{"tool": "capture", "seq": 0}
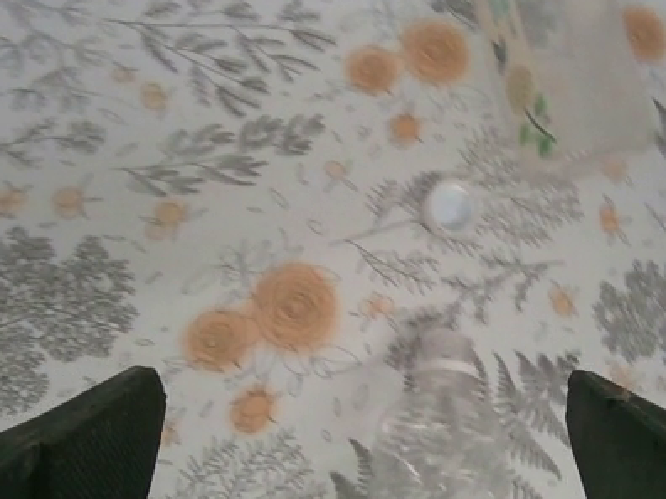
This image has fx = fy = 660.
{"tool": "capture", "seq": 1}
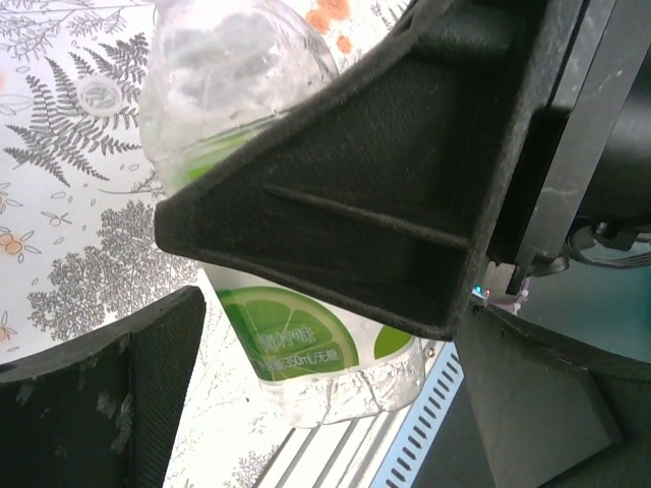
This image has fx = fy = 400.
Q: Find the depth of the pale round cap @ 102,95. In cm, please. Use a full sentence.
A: The picture puts the pale round cap @ 102,95 at a depth of 33.2 centimetres.
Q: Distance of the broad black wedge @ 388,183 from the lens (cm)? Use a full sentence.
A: The broad black wedge @ 388,183 sits 8.9 centimetres from the camera.
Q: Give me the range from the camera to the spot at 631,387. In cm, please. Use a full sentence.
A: The camera sees the spot at 631,387 at a depth of 5.8 centimetres.
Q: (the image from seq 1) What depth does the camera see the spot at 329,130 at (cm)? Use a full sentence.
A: The distance from the camera to the spot at 329,130 is 8.6 centimetres.
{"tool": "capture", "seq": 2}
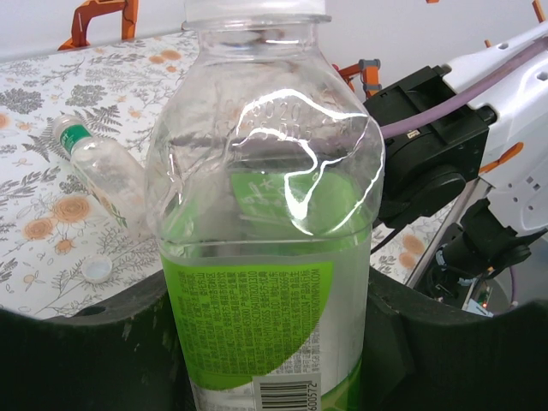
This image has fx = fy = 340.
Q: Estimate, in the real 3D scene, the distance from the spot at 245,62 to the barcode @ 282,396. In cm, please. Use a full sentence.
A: The distance of the spot at 245,62 from the barcode @ 282,396 is about 7.9 centimetres.
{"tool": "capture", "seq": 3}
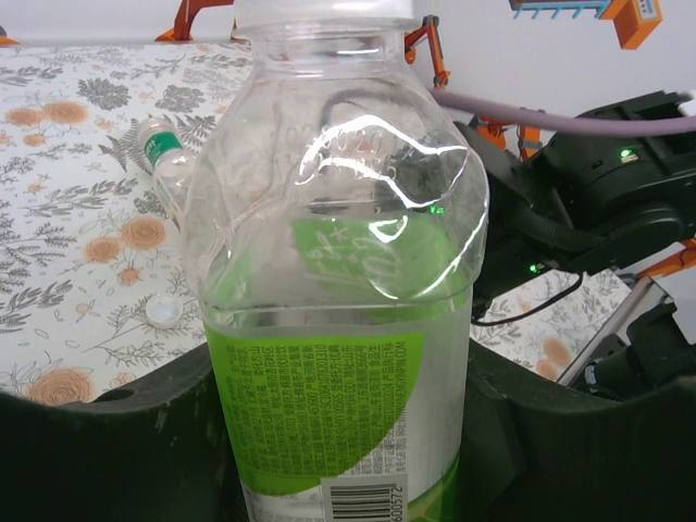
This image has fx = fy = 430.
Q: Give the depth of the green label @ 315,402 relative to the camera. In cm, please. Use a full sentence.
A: The green label @ 315,402 sits 7.5 centimetres from the camera.
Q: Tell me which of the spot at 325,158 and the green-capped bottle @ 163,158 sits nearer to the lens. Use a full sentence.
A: Depth-wise, of the spot at 325,158 and the green-capped bottle @ 163,158, the nearer is the spot at 325,158.
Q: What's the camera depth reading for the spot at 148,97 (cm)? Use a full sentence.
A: The spot at 148,97 has a depth from the camera of 55.2 centimetres.
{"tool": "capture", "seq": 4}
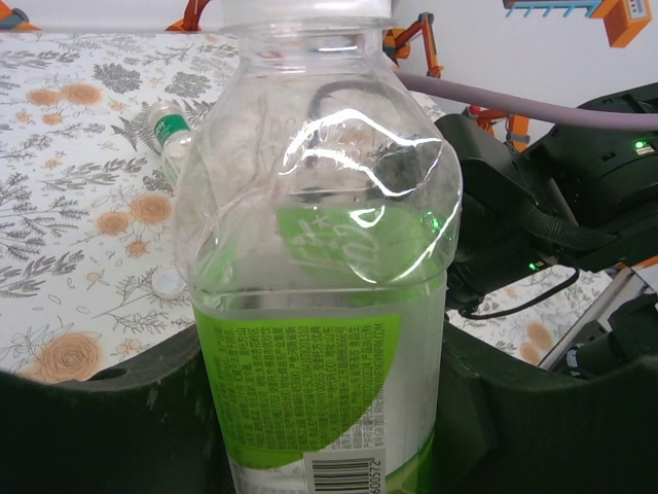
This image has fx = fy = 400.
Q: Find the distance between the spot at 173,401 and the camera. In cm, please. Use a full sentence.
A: The distance between the camera and the spot at 173,401 comes out to 7.0 centimetres.
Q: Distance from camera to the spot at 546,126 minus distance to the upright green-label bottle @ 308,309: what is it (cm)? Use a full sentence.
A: From the camera, the spot at 546,126 is more distant than the upright green-label bottle @ 308,309 by 67.5 centimetres.
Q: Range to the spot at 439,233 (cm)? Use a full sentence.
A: The distance from the camera to the spot at 439,233 is 7.7 centimetres.
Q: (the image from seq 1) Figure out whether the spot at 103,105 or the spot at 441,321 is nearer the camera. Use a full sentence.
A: Of the spot at 103,105 and the spot at 441,321, the one nearer the lens is the spot at 441,321.
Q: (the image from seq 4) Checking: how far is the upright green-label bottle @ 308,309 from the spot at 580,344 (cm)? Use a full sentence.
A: The direct distance between the upright green-label bottle @ 308,309 and the spot at 580,344 works out to 57.8 centimetres.
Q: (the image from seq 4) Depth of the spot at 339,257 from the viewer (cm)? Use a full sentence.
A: The spot at 339,257 has a depth from the camera of 6.9 centimetres.
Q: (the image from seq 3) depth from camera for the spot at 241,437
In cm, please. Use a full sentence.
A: The distance between the lens and the spot at 241,437 is 8.1 centimetres.
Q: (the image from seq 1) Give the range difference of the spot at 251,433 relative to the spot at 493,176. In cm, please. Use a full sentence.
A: The spot at 251,433 is farther from the camera than the spot at 493,176 by 25.0 centimetres.
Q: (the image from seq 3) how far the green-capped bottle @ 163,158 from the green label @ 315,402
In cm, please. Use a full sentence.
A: A string stretched from the green-capped bottle @ 163,158 to the green label @ 315,402 would measure 42.0 centimetres.
